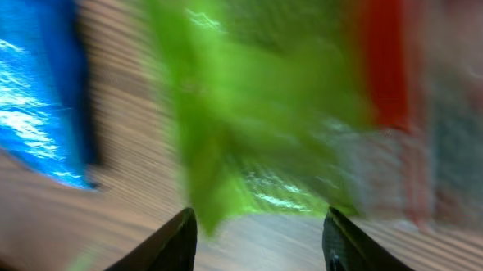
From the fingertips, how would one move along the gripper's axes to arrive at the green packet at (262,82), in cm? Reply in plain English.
It's 0.1 cm to the right, 4.6 cm up and 1.9 cm forward.
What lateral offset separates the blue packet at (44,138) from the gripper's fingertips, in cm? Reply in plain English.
From here, 9.3 cm to the left.
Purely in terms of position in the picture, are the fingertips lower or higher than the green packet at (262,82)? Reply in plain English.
The fingertips are lower in the picture.
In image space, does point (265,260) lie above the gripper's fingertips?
No.
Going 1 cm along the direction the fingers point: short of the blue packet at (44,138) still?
Yes.
